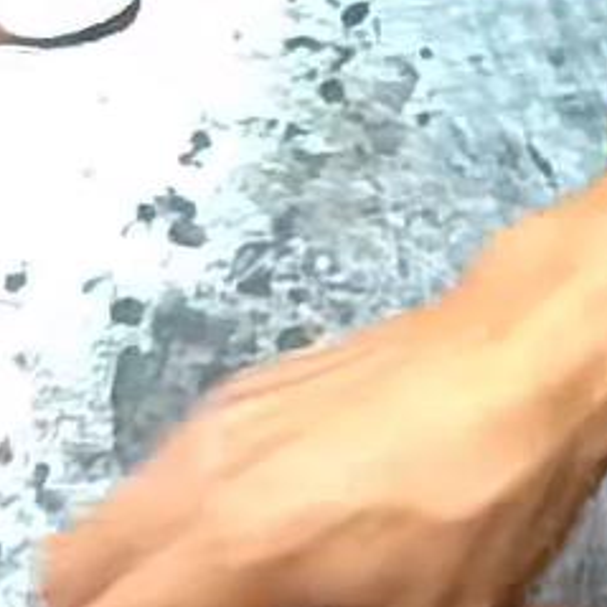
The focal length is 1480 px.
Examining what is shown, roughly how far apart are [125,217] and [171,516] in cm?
17.9

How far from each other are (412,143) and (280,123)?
4.4 cm

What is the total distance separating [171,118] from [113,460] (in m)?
0.12

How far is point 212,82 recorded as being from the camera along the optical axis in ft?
1.63

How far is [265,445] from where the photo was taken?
12.11 inches

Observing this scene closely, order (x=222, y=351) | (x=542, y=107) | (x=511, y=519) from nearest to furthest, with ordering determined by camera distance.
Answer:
(x=511, y=519) → (x=222, y=351) → (x=542, y=107)

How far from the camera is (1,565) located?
0.41 m

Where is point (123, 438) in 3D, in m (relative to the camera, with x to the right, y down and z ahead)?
(-0.053, 0.039, 0.433)

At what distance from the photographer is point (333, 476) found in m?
0.30

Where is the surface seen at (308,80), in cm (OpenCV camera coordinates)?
(0.2, -7.6, 49.8)

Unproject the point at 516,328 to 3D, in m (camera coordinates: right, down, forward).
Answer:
(0.045, 0.005, 0.313)

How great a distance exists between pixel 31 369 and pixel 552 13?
0.22 metres

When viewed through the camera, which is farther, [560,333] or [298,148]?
[298,148]

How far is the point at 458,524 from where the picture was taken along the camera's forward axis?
0.29 metres

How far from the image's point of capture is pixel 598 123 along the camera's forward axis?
492mm

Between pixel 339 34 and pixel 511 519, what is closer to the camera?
pixel 511 519

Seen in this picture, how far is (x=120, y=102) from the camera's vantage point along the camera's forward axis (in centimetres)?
49.1

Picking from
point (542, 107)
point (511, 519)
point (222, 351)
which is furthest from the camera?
point (542, 107)

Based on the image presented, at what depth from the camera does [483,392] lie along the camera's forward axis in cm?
30.5

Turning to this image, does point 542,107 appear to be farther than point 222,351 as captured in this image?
Yes

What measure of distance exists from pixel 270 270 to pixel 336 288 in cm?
2.2

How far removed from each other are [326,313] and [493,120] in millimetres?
92

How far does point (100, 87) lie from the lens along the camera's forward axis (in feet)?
1.62
